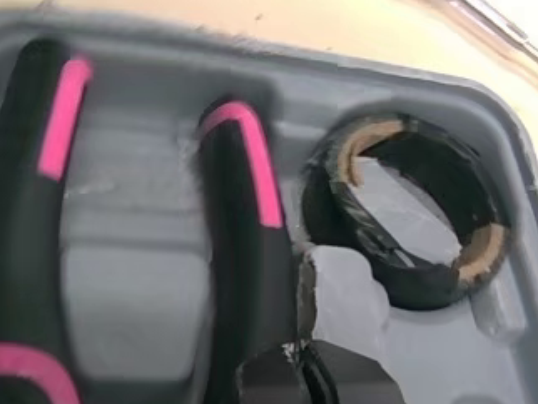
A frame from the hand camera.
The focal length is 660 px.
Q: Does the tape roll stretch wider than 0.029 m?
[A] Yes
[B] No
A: [A]
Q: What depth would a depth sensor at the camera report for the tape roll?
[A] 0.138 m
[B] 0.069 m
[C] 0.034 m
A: [A]
